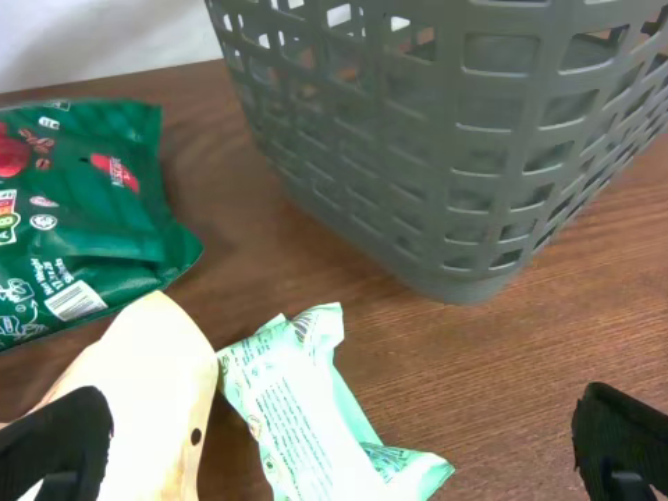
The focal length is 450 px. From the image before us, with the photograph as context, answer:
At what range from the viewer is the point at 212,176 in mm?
391

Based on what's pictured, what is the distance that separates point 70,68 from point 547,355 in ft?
1.924

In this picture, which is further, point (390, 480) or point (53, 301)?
point (53, 301)

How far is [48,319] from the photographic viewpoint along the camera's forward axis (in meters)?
0.265

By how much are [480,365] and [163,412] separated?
0.165 m

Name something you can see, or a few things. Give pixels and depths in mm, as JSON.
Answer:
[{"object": "mint green packet", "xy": [313, 404], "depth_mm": 193}, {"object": "cream packet", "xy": [148, 383], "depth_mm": 215}]

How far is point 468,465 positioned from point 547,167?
143 millimetres

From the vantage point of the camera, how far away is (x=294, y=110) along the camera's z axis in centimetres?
24.6

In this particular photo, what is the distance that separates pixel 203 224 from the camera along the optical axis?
0.348 metres

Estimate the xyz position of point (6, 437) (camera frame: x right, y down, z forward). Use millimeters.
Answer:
(-51, 29, 72)

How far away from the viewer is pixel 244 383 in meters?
0.204

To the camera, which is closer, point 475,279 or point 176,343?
point 176,343

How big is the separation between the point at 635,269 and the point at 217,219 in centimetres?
29.8

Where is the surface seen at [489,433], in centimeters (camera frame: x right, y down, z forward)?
(7.8, 9.2, 22.3)

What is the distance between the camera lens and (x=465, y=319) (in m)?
0.271

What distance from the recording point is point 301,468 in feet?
0.592

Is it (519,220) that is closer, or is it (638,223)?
(519,220)

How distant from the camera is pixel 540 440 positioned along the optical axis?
21.8 centimetres
